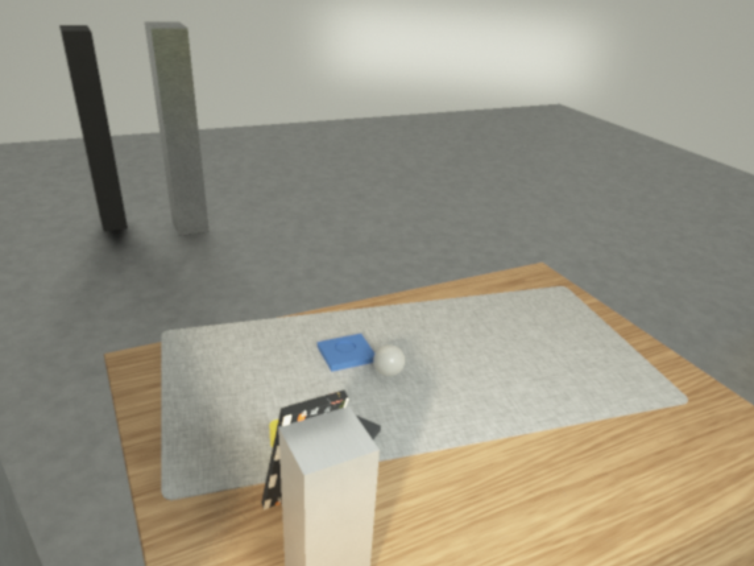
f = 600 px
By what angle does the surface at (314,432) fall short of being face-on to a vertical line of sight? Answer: 0 degrees.
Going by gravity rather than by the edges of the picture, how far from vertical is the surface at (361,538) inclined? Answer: 0 degrees.
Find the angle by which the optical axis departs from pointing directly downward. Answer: 60 degrees.
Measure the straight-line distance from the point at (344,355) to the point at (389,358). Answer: 7.6 cm.
